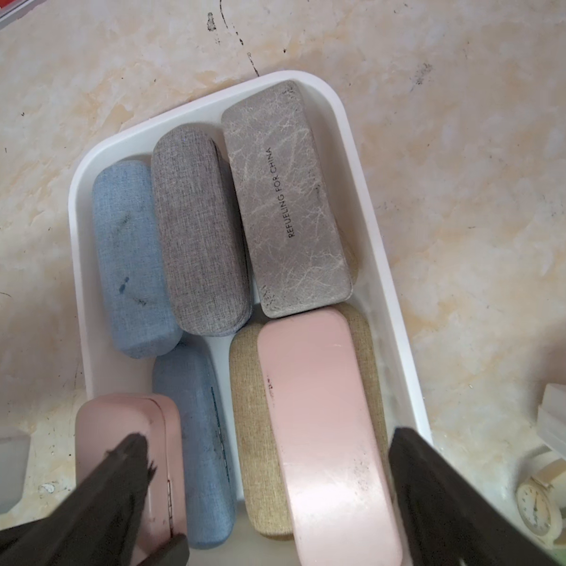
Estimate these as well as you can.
From the viewpoint of this photo, the woven blue case located at (130, 255) is 10.9 inches away.
With respect to the gripper tips, the lateral displacement of the woven blue case located at (130, 255) is 4.7 inches left.
